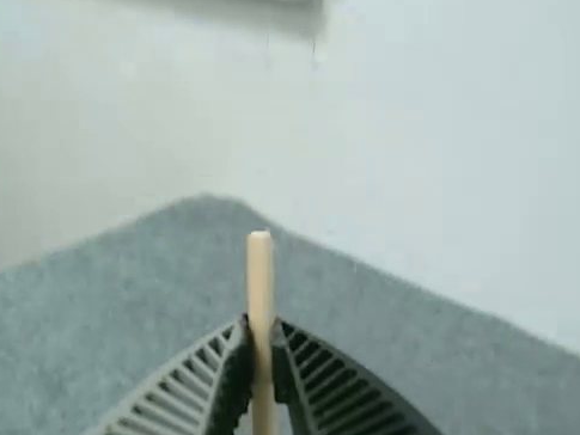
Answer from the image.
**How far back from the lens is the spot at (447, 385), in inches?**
17.6 inches

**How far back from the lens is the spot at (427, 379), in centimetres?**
45.0 centimetres

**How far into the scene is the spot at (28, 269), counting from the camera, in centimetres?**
48.6 centimetres

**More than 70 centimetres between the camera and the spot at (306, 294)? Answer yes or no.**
no

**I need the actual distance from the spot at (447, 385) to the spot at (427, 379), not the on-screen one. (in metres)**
0.017 metres

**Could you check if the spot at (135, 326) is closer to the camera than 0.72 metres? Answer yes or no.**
yes

